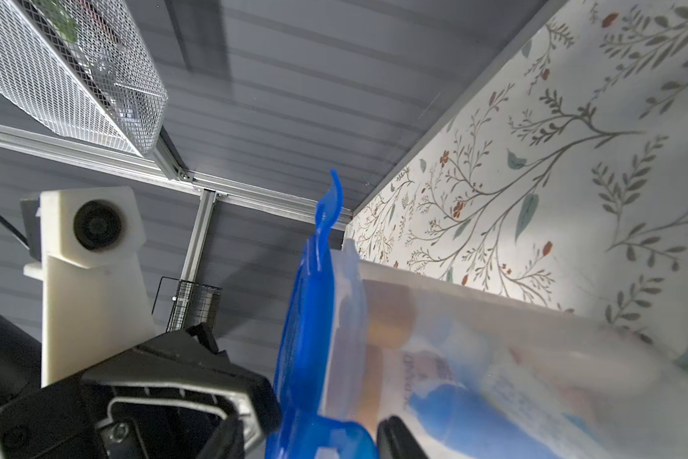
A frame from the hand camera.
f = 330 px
the blue clip lid @ column 321, row 458 relative to the jaws, all three axes please
Answer:
Move the gripper 0.001 m to the right, 0.002 m down and 0.005 m back.
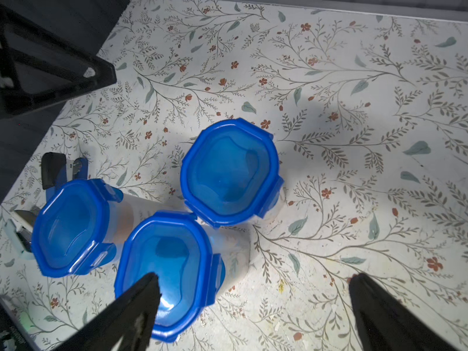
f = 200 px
the blue lid @ column 232, row 180 relative to the jaws, all three axes please
Answer:
Move the gripper 0.024 m to the left, 0.005 m up and 0.089 m forward.
